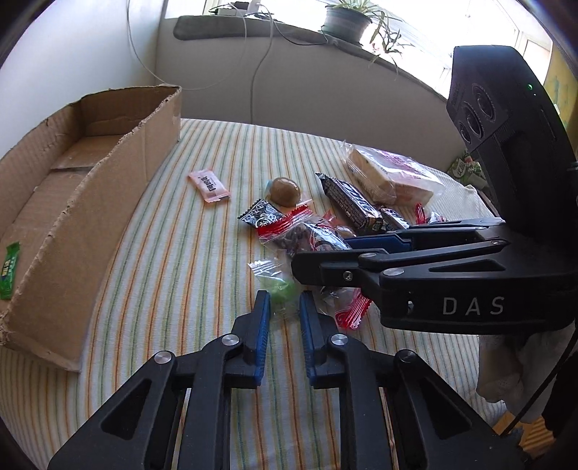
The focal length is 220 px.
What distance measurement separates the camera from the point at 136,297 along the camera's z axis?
104 mm

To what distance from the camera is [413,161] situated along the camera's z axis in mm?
258

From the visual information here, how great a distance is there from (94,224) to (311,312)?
0.12m

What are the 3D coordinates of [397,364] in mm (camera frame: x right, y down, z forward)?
(39, 44, 61)

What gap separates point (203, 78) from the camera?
453mm

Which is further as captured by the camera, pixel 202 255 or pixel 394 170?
pixel 394 170

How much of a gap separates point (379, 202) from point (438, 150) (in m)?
0.81

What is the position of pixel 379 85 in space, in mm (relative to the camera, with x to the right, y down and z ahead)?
(287, -469, 509)

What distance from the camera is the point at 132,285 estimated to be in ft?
0.36

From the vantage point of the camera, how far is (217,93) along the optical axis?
49.5cm

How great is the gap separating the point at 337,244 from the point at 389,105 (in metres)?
0.68

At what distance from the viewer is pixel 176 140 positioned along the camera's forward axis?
20.7 centimetres

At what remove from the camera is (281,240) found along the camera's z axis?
0.15 metres

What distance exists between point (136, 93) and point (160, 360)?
0.26 meters

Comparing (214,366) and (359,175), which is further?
(359,175)

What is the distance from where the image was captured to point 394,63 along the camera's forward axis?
0.45 meters

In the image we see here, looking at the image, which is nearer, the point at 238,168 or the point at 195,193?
the point at 195,193

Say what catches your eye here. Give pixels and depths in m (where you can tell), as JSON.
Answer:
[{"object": "green wrapper", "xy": [9, 266]}, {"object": "striped cloth", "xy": [181, 275], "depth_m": 0.122}, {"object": "green sweet", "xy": [280, 295], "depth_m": 0.121}]
